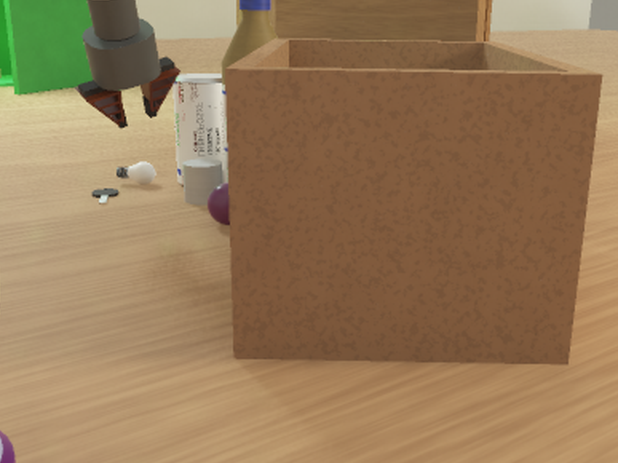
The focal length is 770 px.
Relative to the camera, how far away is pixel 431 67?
2.251 feet

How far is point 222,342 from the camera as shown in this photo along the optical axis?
0.484 meters

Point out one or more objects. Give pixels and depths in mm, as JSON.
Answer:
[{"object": "cylinder", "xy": [200, 179], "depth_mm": 793}]

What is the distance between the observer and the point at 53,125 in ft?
4.186

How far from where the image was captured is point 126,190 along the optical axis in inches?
33.75

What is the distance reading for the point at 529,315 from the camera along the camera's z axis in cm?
44.5

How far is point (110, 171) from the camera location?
949 millimetres

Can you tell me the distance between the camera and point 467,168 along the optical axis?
1.383 ft

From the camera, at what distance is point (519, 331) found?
44.8 centimetres
